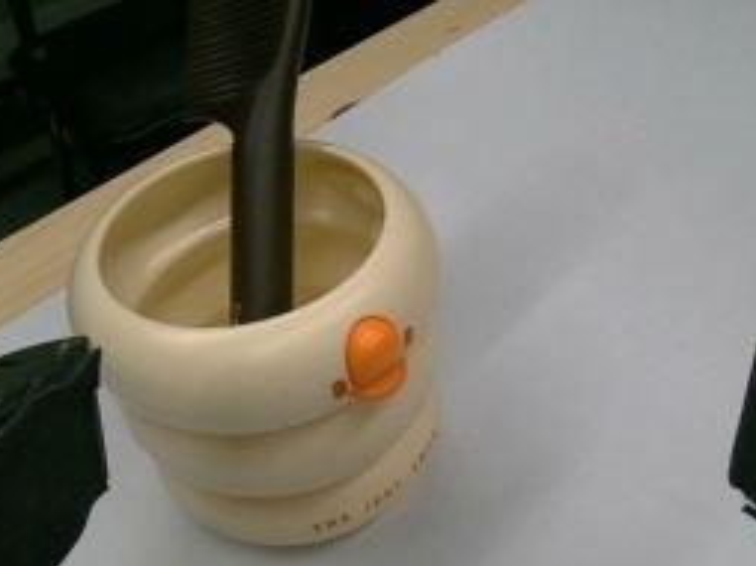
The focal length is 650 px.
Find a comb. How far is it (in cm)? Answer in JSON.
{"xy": [266, 141], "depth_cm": 17.7}
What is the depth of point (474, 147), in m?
0.357
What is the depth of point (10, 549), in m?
0.072
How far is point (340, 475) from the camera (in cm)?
18.5
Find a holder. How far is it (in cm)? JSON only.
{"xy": [266, 382], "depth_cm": 14.9}
